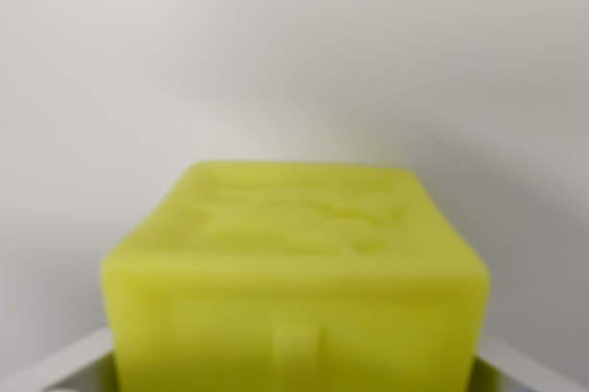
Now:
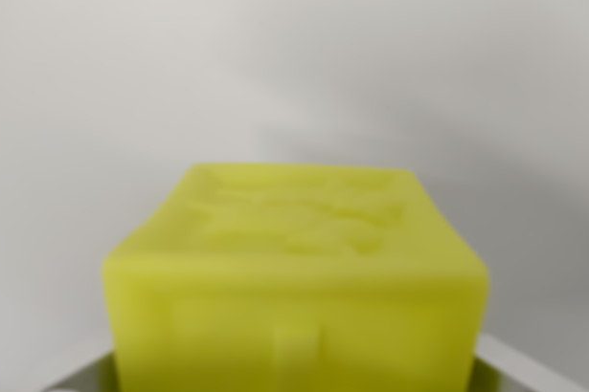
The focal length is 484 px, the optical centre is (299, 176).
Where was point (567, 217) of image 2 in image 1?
out of view
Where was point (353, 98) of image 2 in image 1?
[384, 132]
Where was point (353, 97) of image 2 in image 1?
[384, 129]
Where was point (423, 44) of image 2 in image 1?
[498, 46]
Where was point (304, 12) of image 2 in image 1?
out of view
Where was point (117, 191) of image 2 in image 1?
[21, 271]
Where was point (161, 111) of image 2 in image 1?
[83, 151]
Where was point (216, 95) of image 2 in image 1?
[170, 126]
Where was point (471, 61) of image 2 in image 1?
[574, 74]
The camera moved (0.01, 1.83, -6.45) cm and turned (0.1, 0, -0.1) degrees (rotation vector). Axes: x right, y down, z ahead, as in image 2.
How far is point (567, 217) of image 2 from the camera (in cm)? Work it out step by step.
Same point in image 1: out of view, so can't triangulate
Estimated depth ≈ 18.8 cm
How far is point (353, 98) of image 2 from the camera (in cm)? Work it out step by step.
Same point in image 1: (384, 132)
Lens distortion: small
Without the rotation = (384, 132) rotated by (-0.1, 0, 0.1) degrees = (384, 133)
Shift in y = 133 - 98 = 35 px
Pixels from centre = 133 - 176 = -43 px
Depth = (focal length × move down - pixels from centre × move ahead) / shift = (484 × 1.83 - (-43) × (-6.45)) / 35 = (885.72 - 277.35) / 35 = 608.37 / 35 = 17.4 cm
